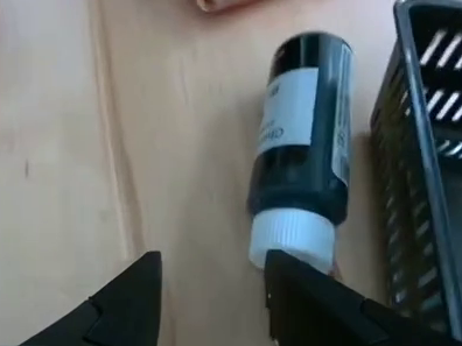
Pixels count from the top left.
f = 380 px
Measured only along the gripper's pointing direction, how far away from the fingertips is the dark bottle?

Along the tool axis, the dark bottle sits beyond the tool tip by 0.037 metres.

You're trying to reach the dark bottle. Move left or right?

Horizontally, the dark bottle is offset from the gripper to the right.

In the eye-in-hand camera, how far vertically is the dark bottle from the gripper's approach line?

In the gripper's frame, the dark bottle sits relative to its pointing line, up or down, at 0.035 metres up.

